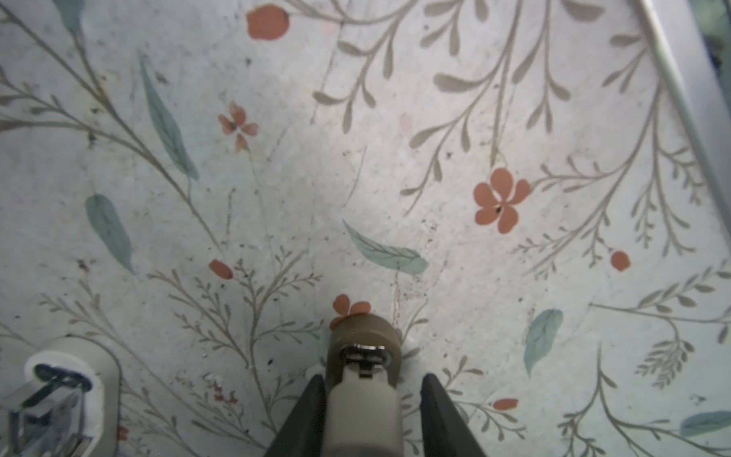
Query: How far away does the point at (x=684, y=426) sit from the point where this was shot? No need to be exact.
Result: about 12 cm
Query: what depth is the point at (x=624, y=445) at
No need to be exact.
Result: about 12 cm
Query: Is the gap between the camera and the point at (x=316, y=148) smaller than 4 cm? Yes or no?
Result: no
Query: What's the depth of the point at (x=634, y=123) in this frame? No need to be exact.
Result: about 8 cm
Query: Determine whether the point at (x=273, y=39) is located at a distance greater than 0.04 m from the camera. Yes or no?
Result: yes
